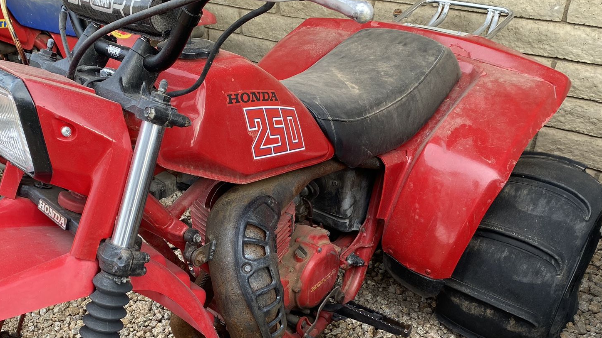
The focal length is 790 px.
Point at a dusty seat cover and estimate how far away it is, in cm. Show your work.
Location: (375, 89)
Edge pixels: (313, 115), (454, 57)
Apparent size = sqrt((454 - 313)^2 + (115 - 57)^2) = 152 px
True size ≈ 31.7 cm
Depth = focal length * true size / apparent size = 790 * 31.7 / 152 = 164.8 cm
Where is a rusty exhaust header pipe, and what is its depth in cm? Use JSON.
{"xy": [232, 260], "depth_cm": 135.4}
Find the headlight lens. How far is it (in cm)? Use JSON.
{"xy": [7, 117], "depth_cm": 109.0}
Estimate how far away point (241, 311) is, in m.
1.383
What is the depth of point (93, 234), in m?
1.120
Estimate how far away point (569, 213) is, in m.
1.748
